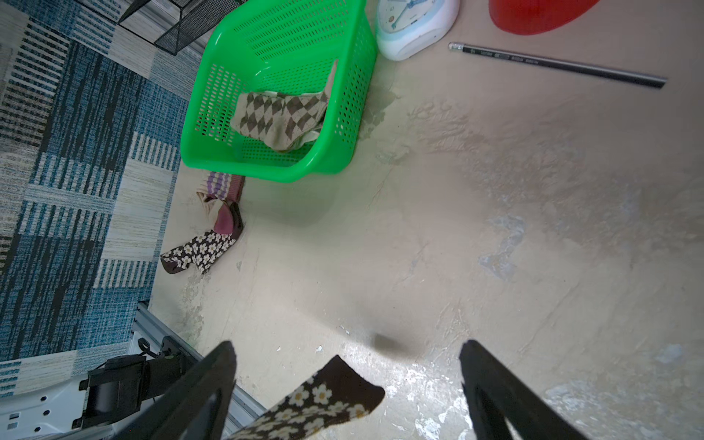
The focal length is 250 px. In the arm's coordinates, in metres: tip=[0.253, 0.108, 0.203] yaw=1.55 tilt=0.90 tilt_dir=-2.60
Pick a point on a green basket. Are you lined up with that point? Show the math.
Green basket: at (266, 173)
Where the gripper would land, going straight down: (454, 317)
Offset right in the picture ≈ -0.182 m
Offset up in the picture ≈ 0.151 m
Picture right, in the arm's axes = (cos(yaw), sin(yaw)) = (cos(1.55), sin(1.55)) = (0.021, 1.000)
Picture up, in the arm's axes = (-sin(yaw), cos(yaw)) = (-1.000, 0.021)
Move = offset right × picture right + offset up × picture up = -0.182 × (0.021, 1.000) + 0.151 × (-1.000, 0.021) = (-0.155, -0.179) m
New position = tip + move = (0.253, 0.108) + (-0.155, -0.179) = (0.098, -0.071) m
Distance to move = √((-0.155)² + (-0.179)²) = 0.237 m
Lined up (within 0.02 m)? 0.237 ≥ 0.02, so no
